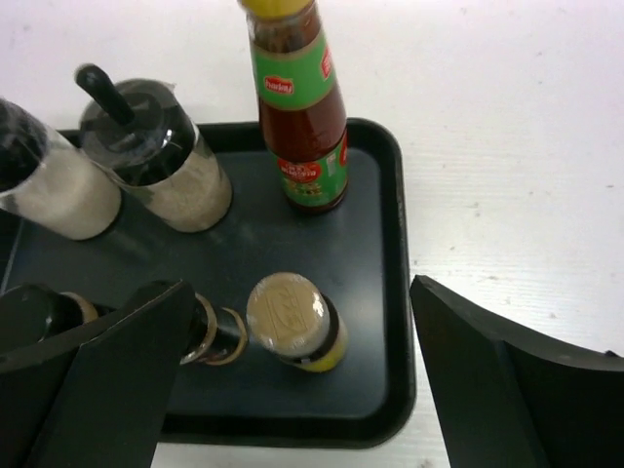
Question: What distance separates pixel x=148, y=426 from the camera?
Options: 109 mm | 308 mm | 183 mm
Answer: 109 mm

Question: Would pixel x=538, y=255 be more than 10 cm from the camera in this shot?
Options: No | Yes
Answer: Yes

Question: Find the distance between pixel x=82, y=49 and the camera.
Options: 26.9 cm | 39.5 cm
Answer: 39.5 cm

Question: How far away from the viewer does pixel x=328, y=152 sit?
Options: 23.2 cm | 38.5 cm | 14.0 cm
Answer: 23.2 cm

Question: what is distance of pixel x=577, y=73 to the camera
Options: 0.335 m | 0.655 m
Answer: 0.335 m

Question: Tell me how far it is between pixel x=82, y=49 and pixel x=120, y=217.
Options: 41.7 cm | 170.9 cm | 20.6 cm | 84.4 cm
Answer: 20.6 cm

